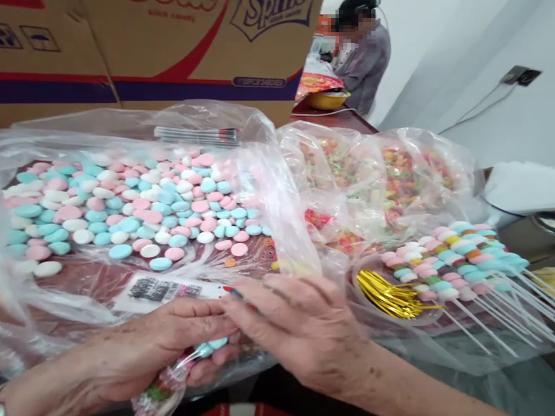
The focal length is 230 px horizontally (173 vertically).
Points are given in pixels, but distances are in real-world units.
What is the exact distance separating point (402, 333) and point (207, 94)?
2.184 ft

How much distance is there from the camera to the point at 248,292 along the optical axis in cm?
17.6

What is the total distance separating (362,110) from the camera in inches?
71.35

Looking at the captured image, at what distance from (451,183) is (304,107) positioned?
731mm

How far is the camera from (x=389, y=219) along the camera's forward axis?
42.9 centimetres

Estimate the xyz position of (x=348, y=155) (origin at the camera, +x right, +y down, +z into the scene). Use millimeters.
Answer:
(162, -158, 534)

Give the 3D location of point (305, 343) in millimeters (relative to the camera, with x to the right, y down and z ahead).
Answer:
(20, 129, 153)

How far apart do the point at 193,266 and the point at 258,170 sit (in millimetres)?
215

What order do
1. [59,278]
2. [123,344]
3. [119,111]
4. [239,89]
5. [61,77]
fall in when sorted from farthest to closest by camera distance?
[239,89] > [119,111] > [61,77] > [59,278] > [123,344]

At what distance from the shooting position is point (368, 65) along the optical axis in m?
1.426

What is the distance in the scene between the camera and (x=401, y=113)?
1.796 metres

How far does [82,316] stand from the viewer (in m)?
0.224

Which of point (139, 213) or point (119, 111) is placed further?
point (119, 111)

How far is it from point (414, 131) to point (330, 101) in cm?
52.1

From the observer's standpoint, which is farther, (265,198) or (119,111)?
(119,111)

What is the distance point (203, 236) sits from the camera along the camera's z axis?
0.347m

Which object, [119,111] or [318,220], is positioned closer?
[318,220]

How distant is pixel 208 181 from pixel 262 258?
0.186 metres

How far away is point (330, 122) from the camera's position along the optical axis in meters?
0.946

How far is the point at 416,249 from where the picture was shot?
0.361 m

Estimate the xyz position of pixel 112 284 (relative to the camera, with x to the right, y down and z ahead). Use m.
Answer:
(-0.202, 0.124, 0.261)

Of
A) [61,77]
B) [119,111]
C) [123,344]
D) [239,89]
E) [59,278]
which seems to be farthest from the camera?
[239,89]

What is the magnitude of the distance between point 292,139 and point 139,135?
30.1cm
